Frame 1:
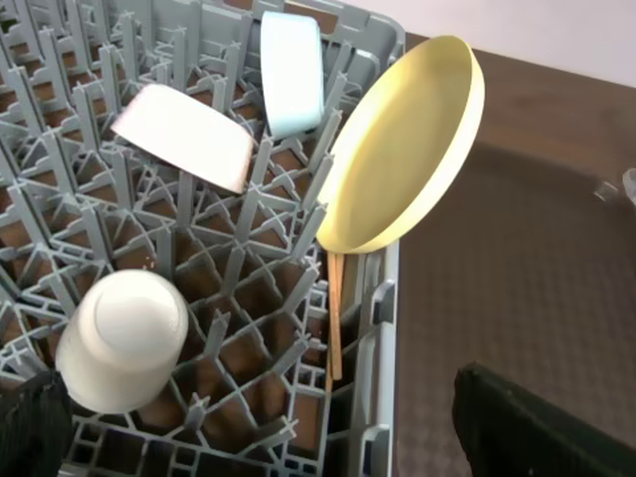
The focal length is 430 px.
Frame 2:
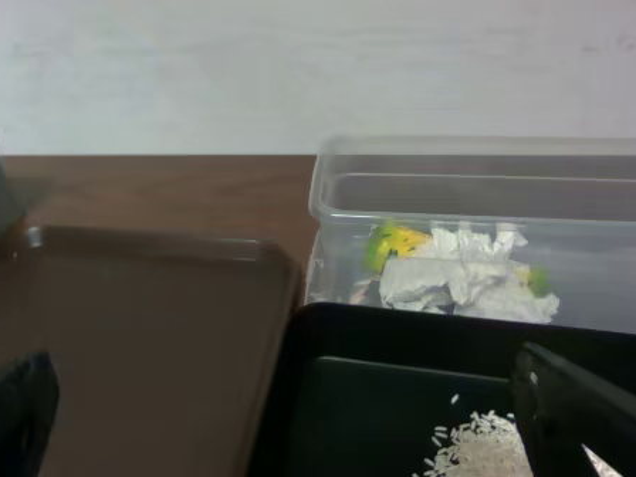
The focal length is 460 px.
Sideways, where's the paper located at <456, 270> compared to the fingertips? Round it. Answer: right 5 inches
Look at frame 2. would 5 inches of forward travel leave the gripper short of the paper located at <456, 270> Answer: yes
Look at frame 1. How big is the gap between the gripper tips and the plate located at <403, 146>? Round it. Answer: around 12 inches
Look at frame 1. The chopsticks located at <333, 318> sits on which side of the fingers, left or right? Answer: right
